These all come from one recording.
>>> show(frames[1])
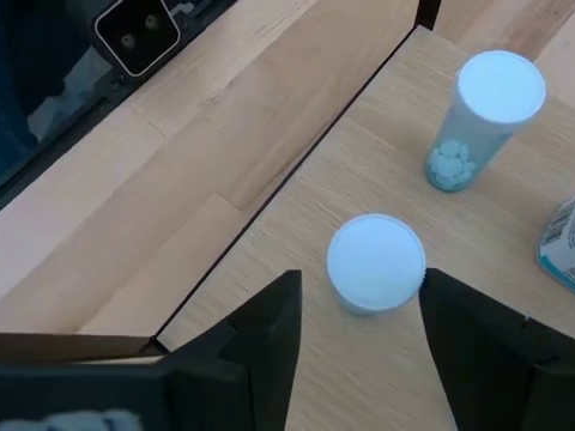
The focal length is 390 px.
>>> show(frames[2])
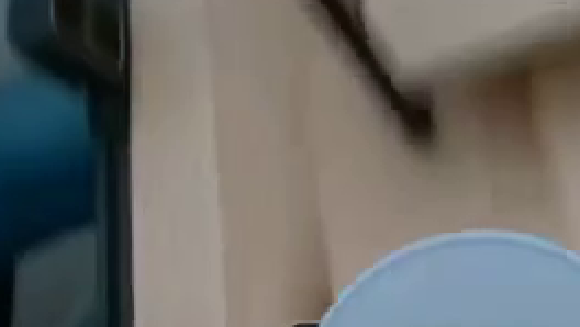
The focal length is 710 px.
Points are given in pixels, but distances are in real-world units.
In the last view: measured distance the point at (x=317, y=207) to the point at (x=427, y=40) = 8.5 cm
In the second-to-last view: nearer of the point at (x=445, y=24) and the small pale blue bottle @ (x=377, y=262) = the small pale blue bottle @ (x=377, y=262)
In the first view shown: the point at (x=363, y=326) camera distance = 15.3 cm
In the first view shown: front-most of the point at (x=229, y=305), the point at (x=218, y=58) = the point at (x=229, y=305)
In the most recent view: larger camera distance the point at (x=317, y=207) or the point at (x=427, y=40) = the point at (x=317, y=207)
